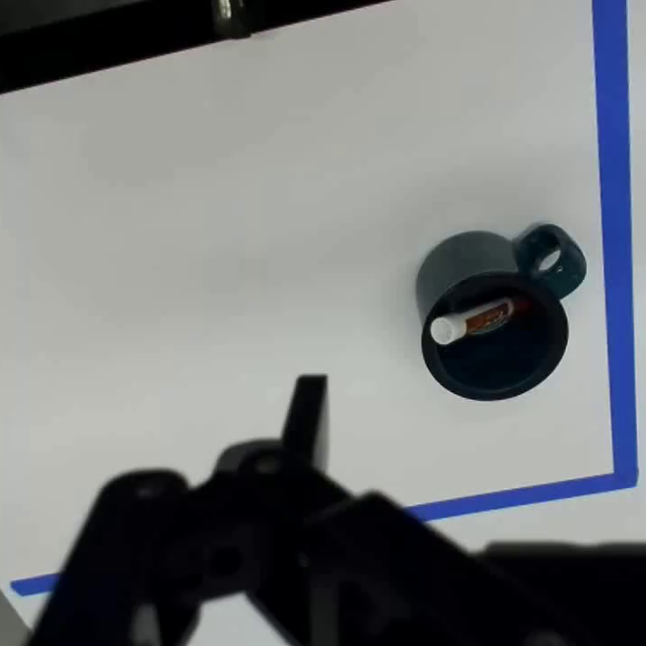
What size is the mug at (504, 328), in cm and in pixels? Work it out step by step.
Physical size: about 12.4 cm
Opposite edges: (495, 233), (512, 395)
Size in the image = sqrt((512 - 495)^2 + (395 - 233)^2) = 163 px
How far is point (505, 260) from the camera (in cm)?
46.1
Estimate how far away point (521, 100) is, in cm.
47.8
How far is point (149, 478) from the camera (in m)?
0.107
